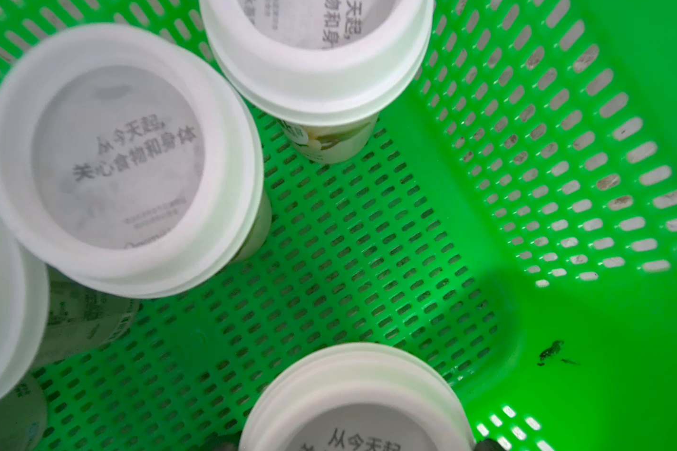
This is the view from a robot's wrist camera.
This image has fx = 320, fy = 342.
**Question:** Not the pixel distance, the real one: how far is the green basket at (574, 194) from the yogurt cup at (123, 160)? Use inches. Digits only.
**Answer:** 6

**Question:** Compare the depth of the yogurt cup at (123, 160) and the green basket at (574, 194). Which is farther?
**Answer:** green basket

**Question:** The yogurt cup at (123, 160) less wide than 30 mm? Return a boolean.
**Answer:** False

